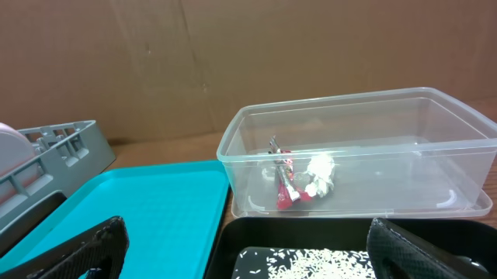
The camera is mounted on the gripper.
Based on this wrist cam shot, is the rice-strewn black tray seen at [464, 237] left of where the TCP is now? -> No
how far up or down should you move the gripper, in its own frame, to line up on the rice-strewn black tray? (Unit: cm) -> 12.1 down
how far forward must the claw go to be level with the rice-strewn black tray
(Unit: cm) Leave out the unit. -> 11.4
